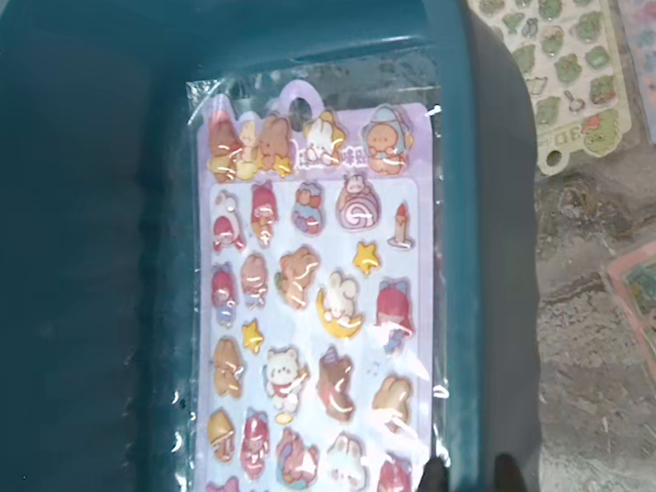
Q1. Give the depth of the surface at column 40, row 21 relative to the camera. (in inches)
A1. 6.9 in

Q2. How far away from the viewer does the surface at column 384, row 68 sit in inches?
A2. 6.2 in

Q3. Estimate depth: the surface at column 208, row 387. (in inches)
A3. 7.9 in

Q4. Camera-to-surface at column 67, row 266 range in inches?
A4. 7.6 in

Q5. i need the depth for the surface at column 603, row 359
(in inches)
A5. 10.6 in

